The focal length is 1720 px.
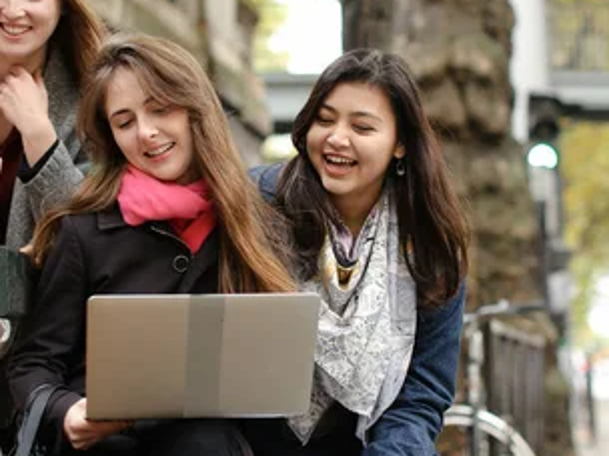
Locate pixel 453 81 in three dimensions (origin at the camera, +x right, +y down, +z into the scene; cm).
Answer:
(104, -102, 1191)

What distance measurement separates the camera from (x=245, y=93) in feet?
55.8

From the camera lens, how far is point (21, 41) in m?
4.36

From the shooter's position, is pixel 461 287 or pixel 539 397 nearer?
pixel 461 287

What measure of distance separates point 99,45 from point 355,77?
72cm

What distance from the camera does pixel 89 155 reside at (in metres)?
4.22

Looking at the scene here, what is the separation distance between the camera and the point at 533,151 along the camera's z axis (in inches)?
679

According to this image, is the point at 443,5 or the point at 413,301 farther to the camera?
the point at 443,5

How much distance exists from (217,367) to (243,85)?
533 inches

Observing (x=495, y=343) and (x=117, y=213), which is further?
(x=495, y=343)

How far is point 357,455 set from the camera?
4.17 m

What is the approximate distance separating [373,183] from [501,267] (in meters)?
8.25

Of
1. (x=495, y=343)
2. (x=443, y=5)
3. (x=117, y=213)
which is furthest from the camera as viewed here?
(x=443, y=5)

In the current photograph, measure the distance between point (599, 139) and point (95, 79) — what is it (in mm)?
34695

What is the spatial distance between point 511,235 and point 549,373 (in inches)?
57.5

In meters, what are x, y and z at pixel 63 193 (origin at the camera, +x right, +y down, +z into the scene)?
(-0.58, -0.08, 4.11)

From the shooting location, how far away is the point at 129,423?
3700 millimetres

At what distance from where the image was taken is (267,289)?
3844 mm

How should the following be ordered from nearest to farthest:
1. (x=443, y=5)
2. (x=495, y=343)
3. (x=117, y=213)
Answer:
1. (x=117, y=213)
2. (x=495, y=343)
3. (x=443, y=5)

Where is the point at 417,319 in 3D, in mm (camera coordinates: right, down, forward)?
(281, 226, 4276)

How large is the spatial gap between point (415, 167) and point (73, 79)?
0.95 metres

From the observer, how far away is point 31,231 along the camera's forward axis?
13.9ft

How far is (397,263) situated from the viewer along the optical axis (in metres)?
4.24
